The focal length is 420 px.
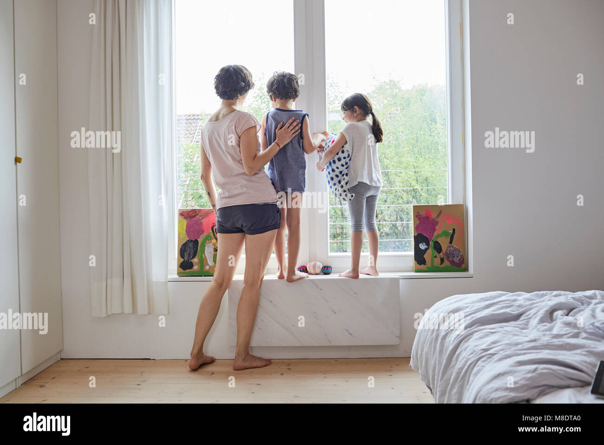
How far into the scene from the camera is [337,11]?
108 inches

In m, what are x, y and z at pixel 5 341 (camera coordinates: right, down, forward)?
(-1.46, 0.59, 2.09)

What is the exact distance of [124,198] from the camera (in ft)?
8.34

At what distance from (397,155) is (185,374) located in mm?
1857

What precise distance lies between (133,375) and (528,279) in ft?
7.82

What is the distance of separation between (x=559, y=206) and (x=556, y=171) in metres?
0.21

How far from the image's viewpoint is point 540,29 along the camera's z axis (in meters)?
2.54

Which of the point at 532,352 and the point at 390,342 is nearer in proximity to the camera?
the point at 532,352

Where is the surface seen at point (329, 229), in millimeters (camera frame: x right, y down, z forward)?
(182, 47, 2783)

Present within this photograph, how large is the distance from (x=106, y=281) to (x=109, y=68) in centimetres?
128

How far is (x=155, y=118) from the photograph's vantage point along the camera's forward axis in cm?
259

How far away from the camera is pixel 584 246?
256 cm

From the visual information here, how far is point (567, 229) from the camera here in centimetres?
257

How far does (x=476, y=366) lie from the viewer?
1119 mm

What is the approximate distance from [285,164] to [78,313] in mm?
1571

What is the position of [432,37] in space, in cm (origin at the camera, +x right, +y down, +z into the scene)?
(85, -120, 276)

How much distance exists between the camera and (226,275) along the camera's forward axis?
244cm

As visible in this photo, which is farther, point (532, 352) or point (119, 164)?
point (119, 164)

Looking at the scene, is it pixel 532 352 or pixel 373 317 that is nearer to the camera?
pixel 532 352

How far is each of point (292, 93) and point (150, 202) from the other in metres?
1.07

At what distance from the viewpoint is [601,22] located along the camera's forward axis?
2525 mm
